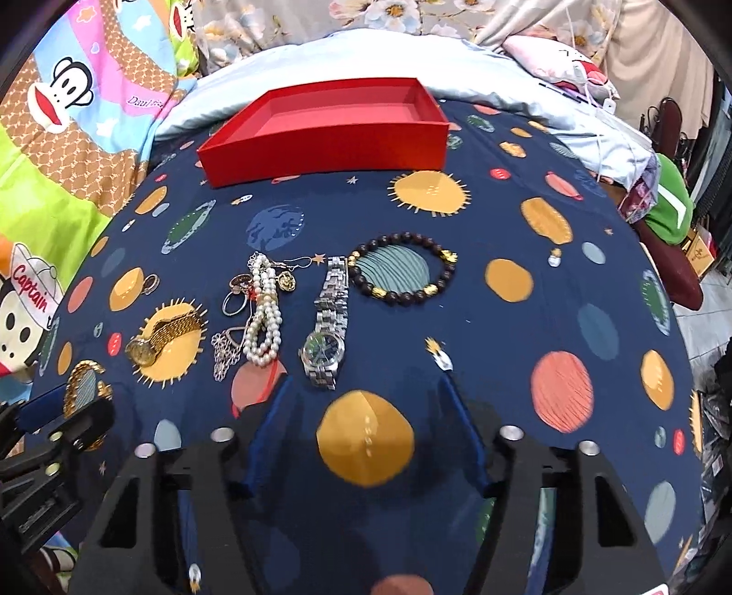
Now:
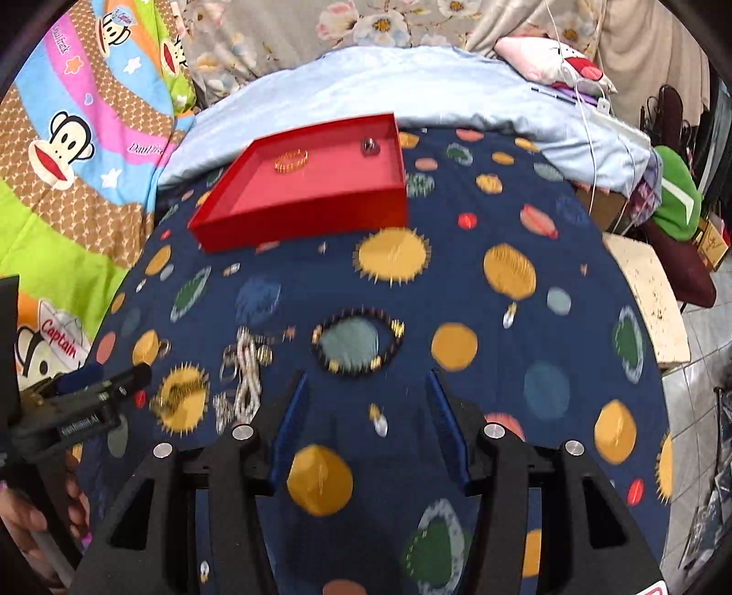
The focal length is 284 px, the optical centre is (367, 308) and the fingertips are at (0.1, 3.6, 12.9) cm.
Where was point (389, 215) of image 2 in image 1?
[426, 152]
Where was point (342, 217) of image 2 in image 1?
[375, 150]
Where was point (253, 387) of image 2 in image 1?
[272, 318]
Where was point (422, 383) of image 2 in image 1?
[482, 314]
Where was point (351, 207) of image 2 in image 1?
[386, 139]
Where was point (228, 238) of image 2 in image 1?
[240, 169]
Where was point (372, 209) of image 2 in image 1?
[408, 144]
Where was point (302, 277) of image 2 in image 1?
[329, 205]
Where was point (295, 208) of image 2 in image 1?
[325, 135]
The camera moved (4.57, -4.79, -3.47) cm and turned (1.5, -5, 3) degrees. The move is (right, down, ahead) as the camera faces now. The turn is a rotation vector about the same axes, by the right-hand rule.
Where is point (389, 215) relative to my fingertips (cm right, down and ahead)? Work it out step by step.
Match in image 1: (426, 152)
Lens distortion: too large to triangulate
Depth ≈ 26.0 cm
Right of the camera ≈ 2.1 cm
Down from the camera ≈ -8.8 cm
Offset = (right, down, depth) − fingertips = (2.1, -8.8, 26.0) − (0.1, 3.6, 12.9) = (2.0, -12.4, 13.1) cm
Would the fingertips close on that exact spot? no
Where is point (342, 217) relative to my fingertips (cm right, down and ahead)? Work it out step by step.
Match in image 1: (375, 150)
Lens distortion: too large to triangulate
Depth ≈ 26.3 cm
Right of the camera ≈ -2.4 cm
Down from the camera ≈ -8.8 cm
Offset = (right, down, depth) − fingertips = (-2.4, -8.8, 26.3) − (0.1, 3.6, 12.9) = (-2.5, -12.4, 13.4) cm
Would the fingertips close on that exact spot? no
